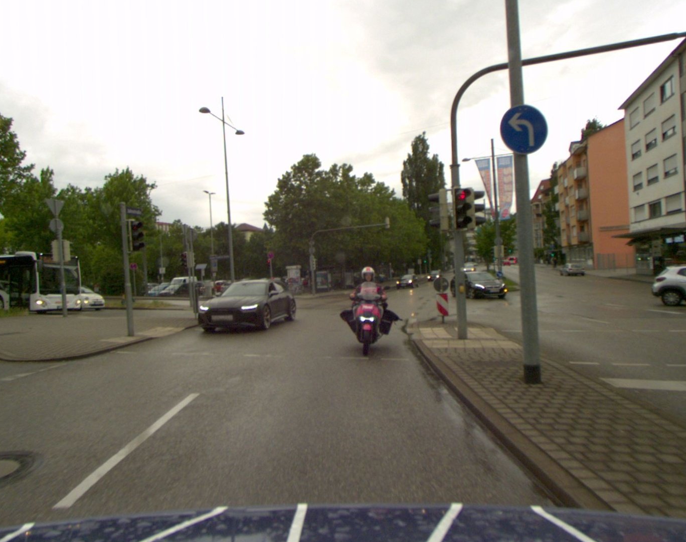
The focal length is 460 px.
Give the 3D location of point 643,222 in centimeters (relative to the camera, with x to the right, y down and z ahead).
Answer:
(2716, -442, 4464)

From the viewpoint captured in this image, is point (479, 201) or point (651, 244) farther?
point (651, 244)

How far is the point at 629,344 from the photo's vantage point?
9791 mm

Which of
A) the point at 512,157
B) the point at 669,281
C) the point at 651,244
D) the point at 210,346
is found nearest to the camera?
the point at 512,157

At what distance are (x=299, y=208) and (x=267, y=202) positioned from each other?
6.11 m

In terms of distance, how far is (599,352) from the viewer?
358 inches

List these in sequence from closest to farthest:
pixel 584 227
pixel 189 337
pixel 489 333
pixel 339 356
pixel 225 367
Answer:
pixel 225 367 < pixel 339 356 < pixel 489 333 < pixel 189 337 < pixel 584 227

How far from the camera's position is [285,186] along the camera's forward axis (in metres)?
43.2

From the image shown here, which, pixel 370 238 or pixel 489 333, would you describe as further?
pixel 370 238

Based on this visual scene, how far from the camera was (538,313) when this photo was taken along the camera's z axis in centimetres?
1720

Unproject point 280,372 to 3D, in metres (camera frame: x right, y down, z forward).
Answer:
(-1.13, 1.74, 7.74)

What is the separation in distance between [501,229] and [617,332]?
2659cm

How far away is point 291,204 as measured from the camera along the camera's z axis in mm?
41745

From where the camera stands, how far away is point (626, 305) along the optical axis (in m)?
19.3

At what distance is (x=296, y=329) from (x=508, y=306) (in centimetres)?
1065

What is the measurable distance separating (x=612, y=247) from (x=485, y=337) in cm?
5991

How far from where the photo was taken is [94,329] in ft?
45.0

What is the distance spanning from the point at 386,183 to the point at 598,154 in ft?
89.2

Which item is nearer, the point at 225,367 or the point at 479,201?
the point at 225,367

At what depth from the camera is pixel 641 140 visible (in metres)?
44.3

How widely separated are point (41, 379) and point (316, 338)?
6.27m

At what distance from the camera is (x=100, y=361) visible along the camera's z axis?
355 inches

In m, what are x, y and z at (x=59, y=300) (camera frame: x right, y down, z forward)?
(-13.27, 1.38, 20.05)
